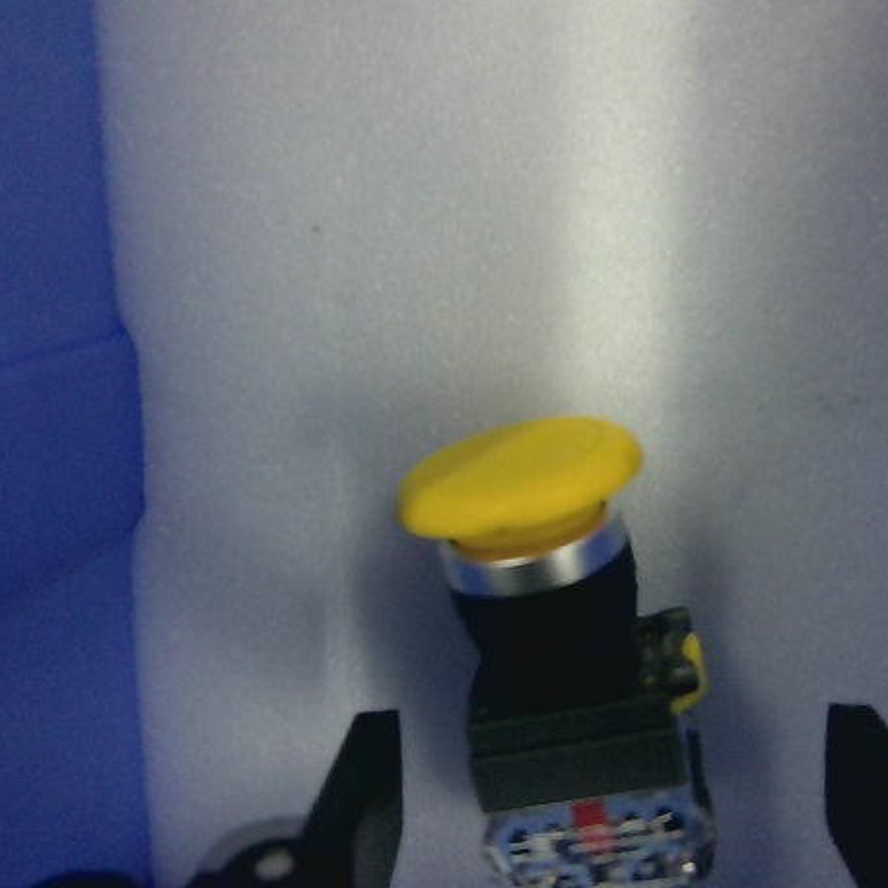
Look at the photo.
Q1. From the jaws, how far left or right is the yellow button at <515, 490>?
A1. 0.016 m left

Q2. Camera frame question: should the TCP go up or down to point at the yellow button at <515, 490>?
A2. up

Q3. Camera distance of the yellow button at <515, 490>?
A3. around 0.132 m

